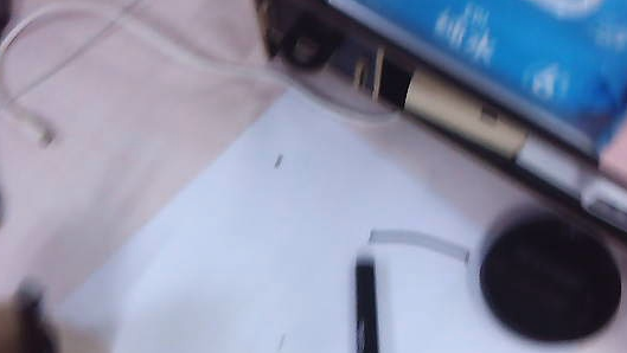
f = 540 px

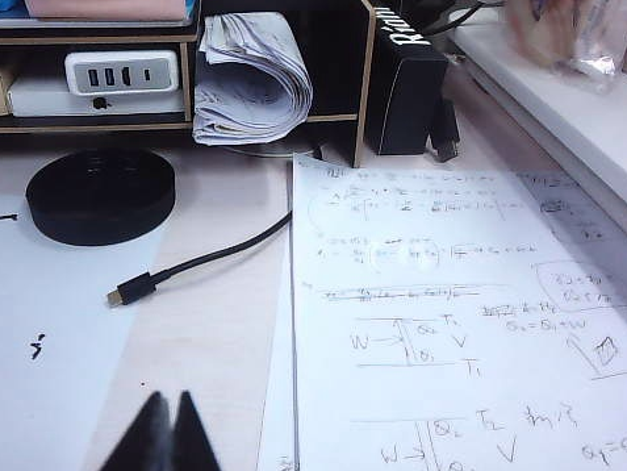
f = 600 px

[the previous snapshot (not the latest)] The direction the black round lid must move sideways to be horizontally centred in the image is left.
